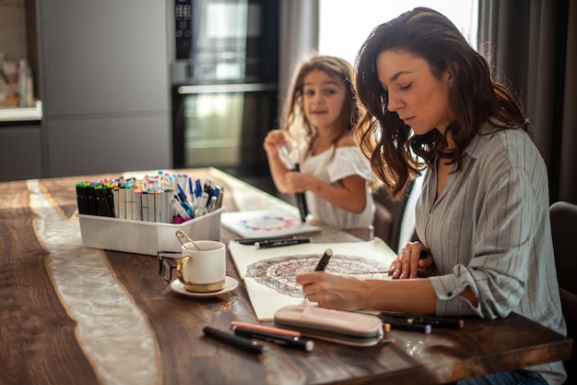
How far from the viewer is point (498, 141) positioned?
1396 millimetres

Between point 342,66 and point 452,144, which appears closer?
point 452,144

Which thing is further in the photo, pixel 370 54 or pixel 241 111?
pixel 241 111

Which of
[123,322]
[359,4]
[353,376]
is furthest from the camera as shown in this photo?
[359,4]

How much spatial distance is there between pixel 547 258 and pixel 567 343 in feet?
0.93

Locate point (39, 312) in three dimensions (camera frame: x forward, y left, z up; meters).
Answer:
(1.33, 0.46, -0.22)

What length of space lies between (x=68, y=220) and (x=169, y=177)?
36 cm

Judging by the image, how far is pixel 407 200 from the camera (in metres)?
2.62

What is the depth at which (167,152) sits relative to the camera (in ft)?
13.4

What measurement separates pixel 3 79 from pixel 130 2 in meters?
0.83

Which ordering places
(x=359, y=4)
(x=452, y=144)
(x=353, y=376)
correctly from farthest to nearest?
(x=359, y=4) → (x=452, y=144) → (x=353, y=376)

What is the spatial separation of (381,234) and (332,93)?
514mm

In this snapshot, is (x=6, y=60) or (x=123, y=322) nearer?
(x=123, y=322)

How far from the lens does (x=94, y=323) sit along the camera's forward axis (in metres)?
1.27

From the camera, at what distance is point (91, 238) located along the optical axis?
1.75m

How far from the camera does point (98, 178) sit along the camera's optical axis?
8.61ft

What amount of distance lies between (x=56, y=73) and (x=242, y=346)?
3.00 meters

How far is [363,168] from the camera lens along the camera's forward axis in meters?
2.38

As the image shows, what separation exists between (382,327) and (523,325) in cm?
25

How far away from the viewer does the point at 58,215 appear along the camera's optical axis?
211 centimetres

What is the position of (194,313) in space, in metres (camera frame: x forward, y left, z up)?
(1.30, 0.17, -0.22)

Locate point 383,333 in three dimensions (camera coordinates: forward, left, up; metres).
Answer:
(1.19, -0.16, -0.23)

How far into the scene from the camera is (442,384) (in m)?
1.09
